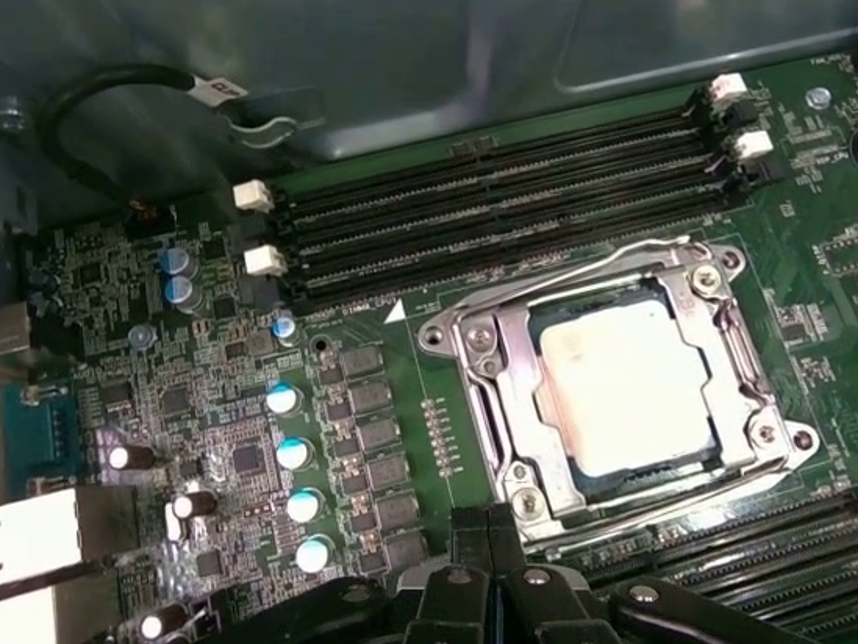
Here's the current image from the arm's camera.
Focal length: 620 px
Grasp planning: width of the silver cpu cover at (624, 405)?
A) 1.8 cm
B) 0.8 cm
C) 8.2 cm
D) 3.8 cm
C
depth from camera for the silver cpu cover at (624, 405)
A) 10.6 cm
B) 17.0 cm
B
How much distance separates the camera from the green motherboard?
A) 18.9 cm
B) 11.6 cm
A
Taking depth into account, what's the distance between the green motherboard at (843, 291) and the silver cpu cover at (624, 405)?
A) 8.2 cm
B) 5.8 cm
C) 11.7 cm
A
